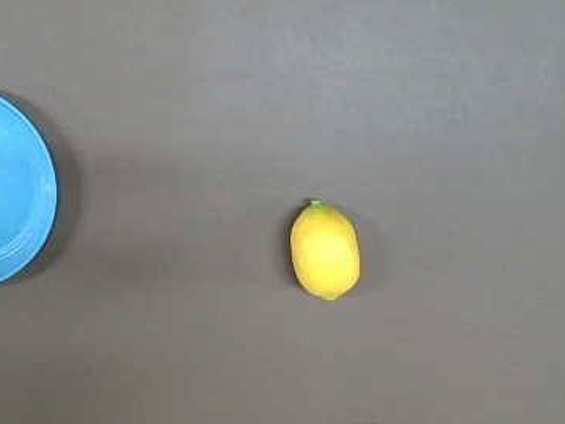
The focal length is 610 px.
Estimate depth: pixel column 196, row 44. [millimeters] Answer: Approx. 568 mm.
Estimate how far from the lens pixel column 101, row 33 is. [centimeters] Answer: Approx. 56.1 cm.
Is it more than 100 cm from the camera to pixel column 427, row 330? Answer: No.
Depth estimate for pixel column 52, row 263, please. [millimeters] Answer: Approx. 593 mm.
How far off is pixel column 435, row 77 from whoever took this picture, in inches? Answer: Approx. 23.1 in.
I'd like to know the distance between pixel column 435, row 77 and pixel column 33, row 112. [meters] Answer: Approx. 0.384 m.
